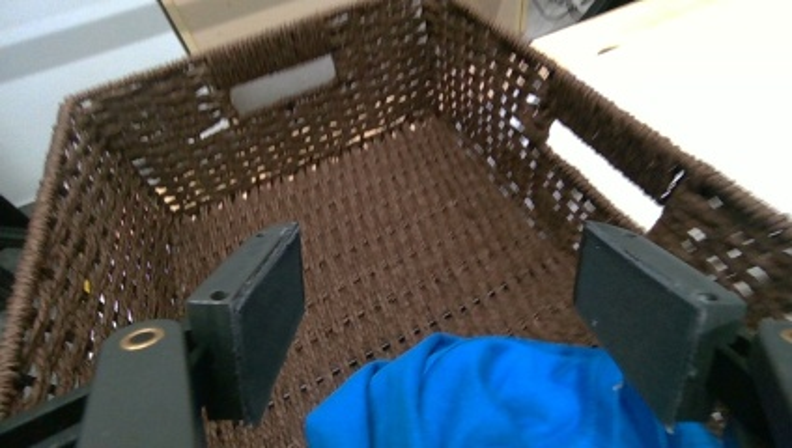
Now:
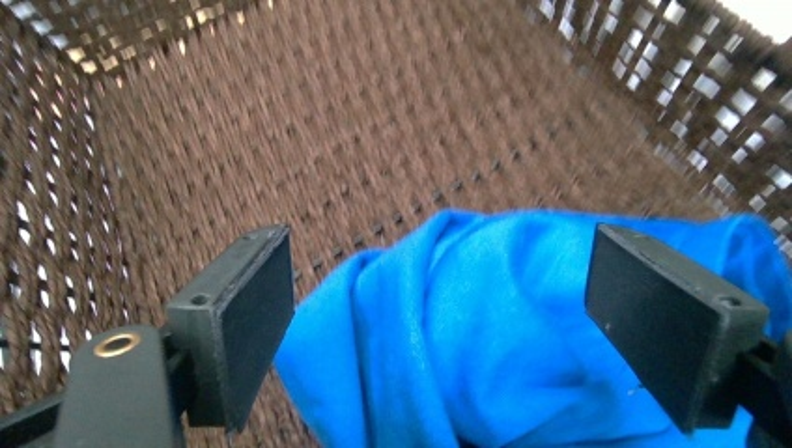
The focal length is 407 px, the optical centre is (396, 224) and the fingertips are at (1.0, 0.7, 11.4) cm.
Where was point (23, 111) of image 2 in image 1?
[125, 229]
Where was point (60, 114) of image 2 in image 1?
[144, 234]
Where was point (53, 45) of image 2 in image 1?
[155, 192]
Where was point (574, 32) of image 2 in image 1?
[534, 207]
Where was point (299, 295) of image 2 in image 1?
[319, 396]
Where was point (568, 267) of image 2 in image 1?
[529, 383]
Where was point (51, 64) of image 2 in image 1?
[153, 206]
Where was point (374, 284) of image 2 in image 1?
[384, 381]
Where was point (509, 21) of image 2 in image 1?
[488, 195]
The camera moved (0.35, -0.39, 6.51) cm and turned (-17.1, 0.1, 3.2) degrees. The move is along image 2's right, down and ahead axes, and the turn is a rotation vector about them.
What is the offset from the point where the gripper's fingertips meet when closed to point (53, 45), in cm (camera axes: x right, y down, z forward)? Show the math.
Match in image 1: (155, 192)
Lens distortion: small
Without the rotation = (155, 192) rotated by (17.1, -0.1, -3.2) degrees = (133, 78)
Shift in x = 133 − 53 = 80 px
Pixels from centre = 133 − 396 = -263 px
Depth = (focal length × move right − pixels from centre × move ahead) / shift = (407 × 0.35 − (-263) × 6.51) / 80 = (142.45 − (-1712.13)) / 80 = 1854.58 / 80 = 23.2 cm
Right of the camera ≈ -19.8 cm
Down from the camera ≈ -10.3 cm
From the fingertips = (right, down, depth) − fingertips = (-19.8, -10.3, 23.2) − (1.0, 0.7, 11.4) = (-20.8, -11.0, 11.8) cm
Between the fingers? no
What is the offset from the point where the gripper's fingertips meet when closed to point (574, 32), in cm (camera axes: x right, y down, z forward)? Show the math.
Match in image 1: (534, 207)
Lens distortion: small
Without the rotation = (534, 207) rotated by (17.1, -0.1, -3.2) degrees = (537, 72)
Shift in y = 72 − 32 = 40 px
Pixels from centre = 72 − 224 = -152 px
Depth = (focal length × move down − pixels from centre × move ahead) / shift = (407 × (-0.39) − (-152) × 6.51) / 40 = (-158.73 − (-989.52)) / 40 = 830.79 / 40 = 20.8 cm
Right of the camera = (x − centre x) × depth / focal length = (574 − 396) × 20.8 / 407 = 9.1 cm
Down from the camera = (y − centre y) × depth / focal length = (32 − 224) × 20.8 / 407 = -9.8 cm
From the fingertips = (right, down, depth) − fingertips = (9.1, -9.8, 20.8) − (1.0, 0.7, 11.4) = (8.1, -10.5, 9.4) cm
Between the fingers? no
